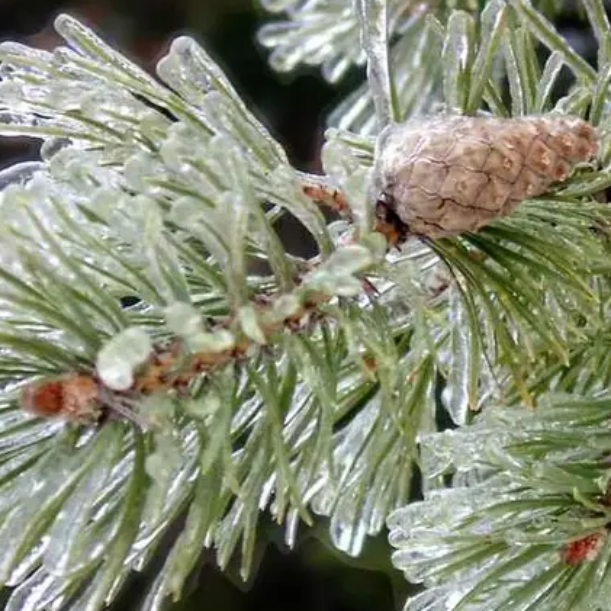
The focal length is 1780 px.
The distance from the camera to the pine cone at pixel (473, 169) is 36 cm.
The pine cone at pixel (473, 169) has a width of 2 cm.
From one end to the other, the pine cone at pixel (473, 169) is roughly 5 cm.
